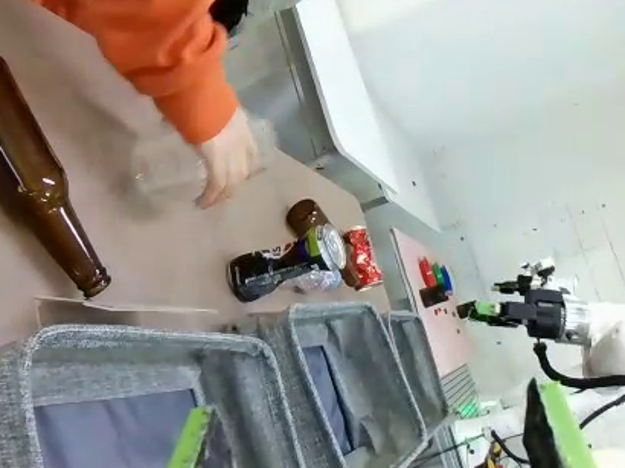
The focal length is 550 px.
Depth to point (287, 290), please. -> About 77.7 cm.
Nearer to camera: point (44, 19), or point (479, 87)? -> Point (44, 19).
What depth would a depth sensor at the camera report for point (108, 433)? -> About 38.0 cm.
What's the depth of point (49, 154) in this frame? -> About 37.0 cm.
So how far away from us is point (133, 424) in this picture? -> About 40.8 cm.
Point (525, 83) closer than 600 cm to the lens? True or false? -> True.
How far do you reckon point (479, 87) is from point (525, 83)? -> About 30.0 cm.
